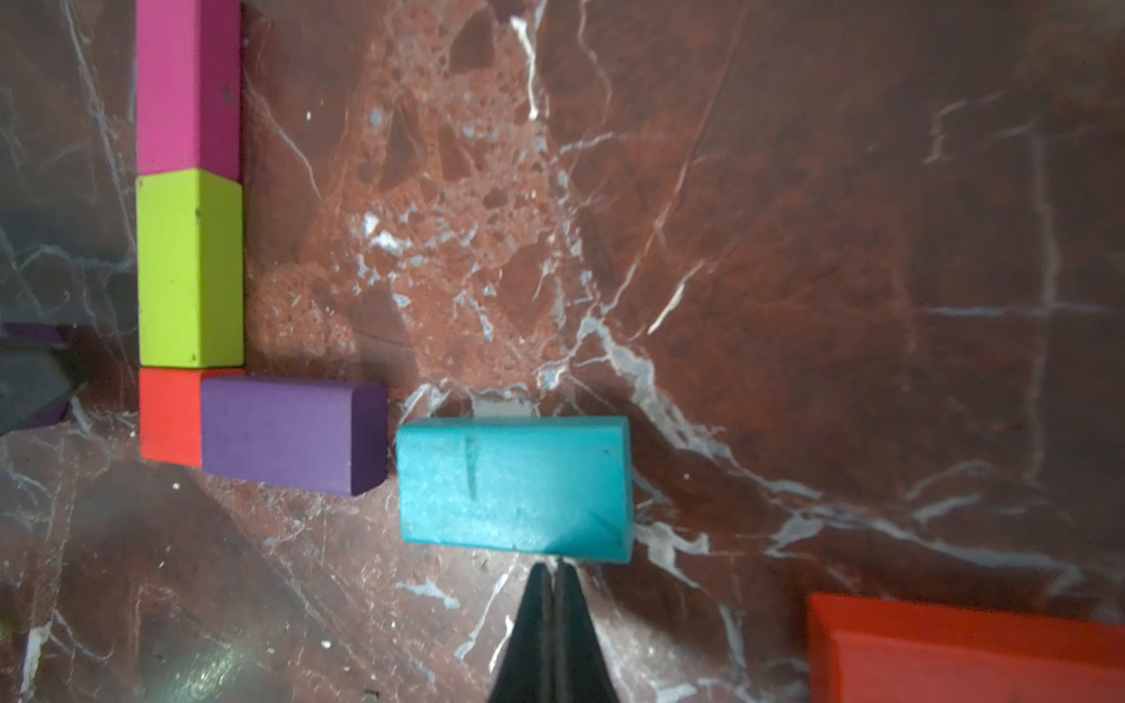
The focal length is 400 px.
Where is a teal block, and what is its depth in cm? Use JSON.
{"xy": [517, 484], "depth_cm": 9.5}
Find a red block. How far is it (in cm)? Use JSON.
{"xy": [170, 386], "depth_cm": 13.1}
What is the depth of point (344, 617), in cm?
13.1
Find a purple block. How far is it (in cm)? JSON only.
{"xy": [290, 433], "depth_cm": 11.6}
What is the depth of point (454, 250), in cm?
11.5
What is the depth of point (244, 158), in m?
0.14
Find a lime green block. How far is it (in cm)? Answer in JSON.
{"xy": [189, 203], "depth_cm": 12.6}
